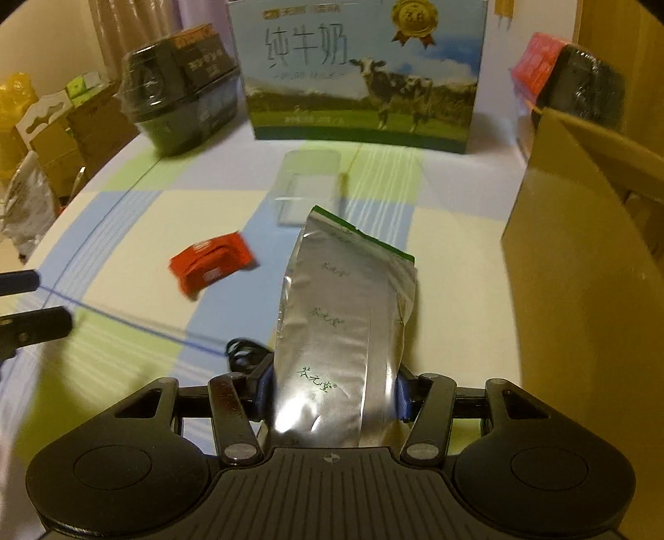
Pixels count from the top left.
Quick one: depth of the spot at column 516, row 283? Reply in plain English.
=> 20.1 centimetres or so.
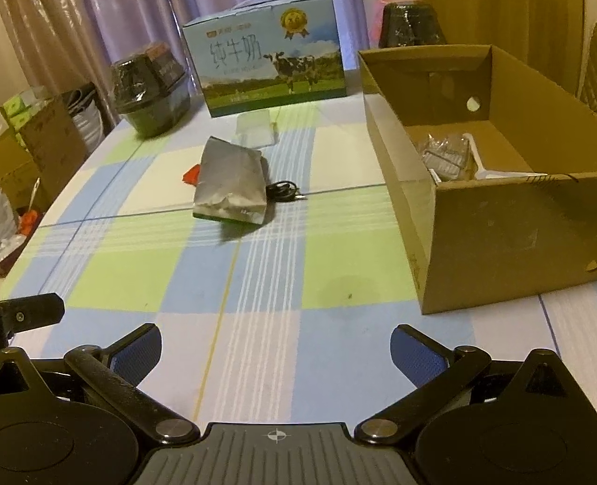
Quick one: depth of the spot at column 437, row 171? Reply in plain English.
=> 39.3 centimetres or so.
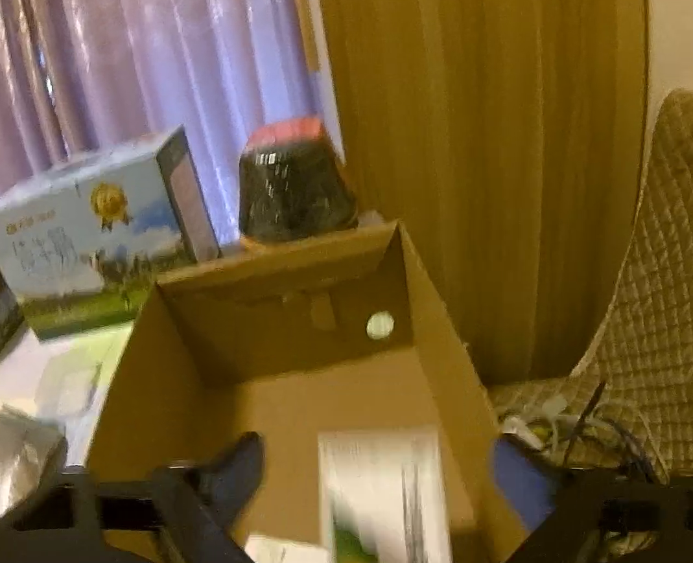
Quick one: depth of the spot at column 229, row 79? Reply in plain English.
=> 131.6 centimetres or so.
